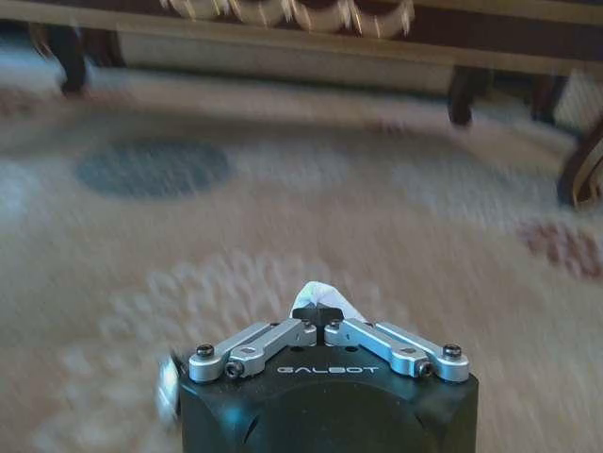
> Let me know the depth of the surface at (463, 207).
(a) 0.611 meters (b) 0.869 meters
b
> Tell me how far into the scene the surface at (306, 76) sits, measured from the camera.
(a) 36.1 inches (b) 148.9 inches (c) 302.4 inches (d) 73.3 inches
d
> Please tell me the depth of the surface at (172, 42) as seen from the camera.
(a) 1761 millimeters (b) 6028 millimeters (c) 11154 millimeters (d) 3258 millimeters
a
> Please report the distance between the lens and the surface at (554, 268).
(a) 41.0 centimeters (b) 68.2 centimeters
b
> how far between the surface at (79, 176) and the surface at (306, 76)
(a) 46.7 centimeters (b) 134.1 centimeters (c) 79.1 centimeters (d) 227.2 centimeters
b
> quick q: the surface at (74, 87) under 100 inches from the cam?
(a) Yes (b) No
a
